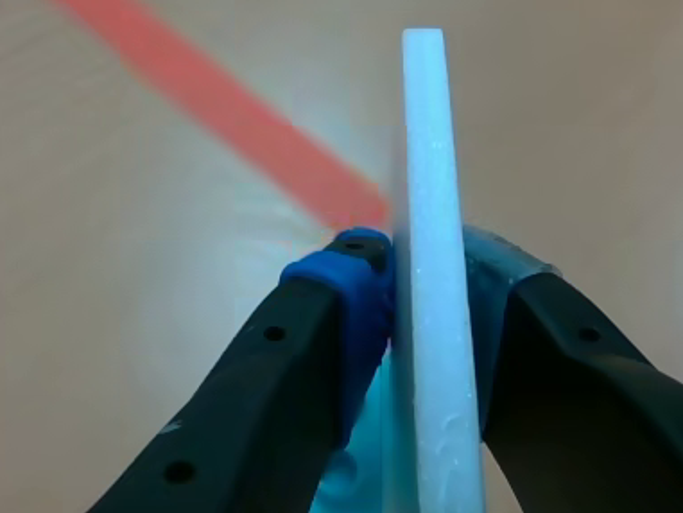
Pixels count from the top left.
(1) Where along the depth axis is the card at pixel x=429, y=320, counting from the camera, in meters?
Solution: 0.108 meters
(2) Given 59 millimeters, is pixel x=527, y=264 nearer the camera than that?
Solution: no
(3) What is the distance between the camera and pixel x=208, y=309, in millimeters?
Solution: 177 millimeters
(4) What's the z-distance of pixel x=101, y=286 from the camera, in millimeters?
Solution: 180 millimeters
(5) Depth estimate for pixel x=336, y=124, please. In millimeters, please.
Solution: 210 millimeters
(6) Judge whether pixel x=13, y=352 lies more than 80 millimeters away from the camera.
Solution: yes
